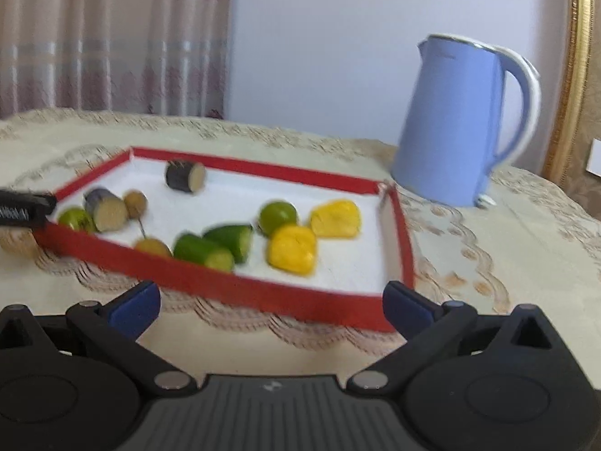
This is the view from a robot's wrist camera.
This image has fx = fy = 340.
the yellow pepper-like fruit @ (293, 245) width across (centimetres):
4
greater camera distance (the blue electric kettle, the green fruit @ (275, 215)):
blue electric kettle
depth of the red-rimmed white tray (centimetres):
21
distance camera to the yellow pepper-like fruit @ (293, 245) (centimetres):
26
